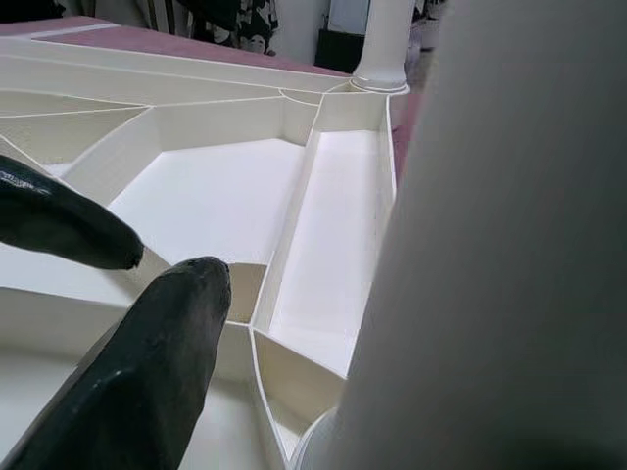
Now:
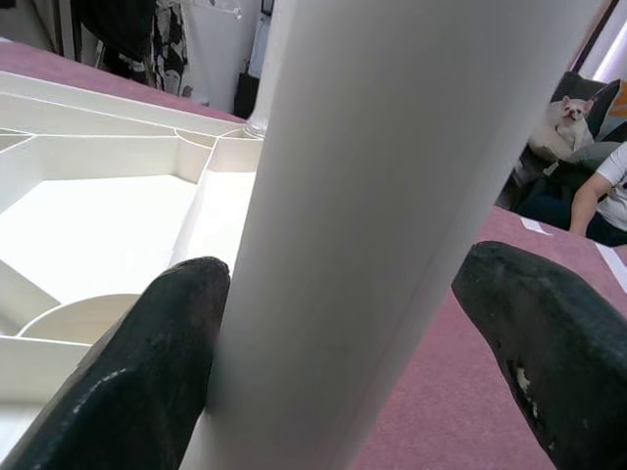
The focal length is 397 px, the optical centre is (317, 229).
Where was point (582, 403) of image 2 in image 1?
out of view
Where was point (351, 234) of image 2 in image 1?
out of view
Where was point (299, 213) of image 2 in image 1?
out of view
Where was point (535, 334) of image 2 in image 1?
out of view
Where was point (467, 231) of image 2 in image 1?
out of view
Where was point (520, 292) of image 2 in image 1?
out of view
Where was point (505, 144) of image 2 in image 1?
out of view
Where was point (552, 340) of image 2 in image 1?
out of view
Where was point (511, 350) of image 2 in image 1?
on the gripper
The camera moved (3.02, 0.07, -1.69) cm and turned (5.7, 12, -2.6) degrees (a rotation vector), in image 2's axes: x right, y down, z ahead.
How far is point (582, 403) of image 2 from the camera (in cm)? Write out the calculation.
In image 1: out of view, so can't triangulate
Depth: about 6.0 cm
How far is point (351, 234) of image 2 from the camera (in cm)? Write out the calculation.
In image 1: out of view, so can't triangulate
Depth: about 5.7 cm
